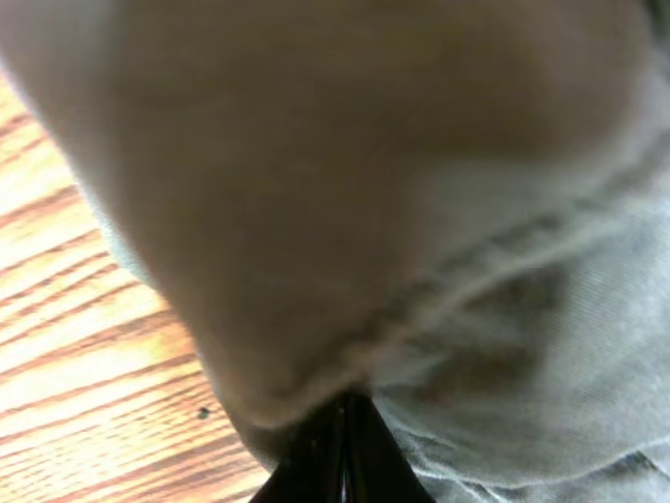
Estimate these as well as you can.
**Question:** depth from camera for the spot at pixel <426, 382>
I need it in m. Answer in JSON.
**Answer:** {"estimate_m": 0.094}

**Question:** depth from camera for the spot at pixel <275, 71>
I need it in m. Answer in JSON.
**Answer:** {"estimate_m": 0.077}

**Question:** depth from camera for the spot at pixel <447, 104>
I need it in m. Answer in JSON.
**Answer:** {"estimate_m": 0.078}

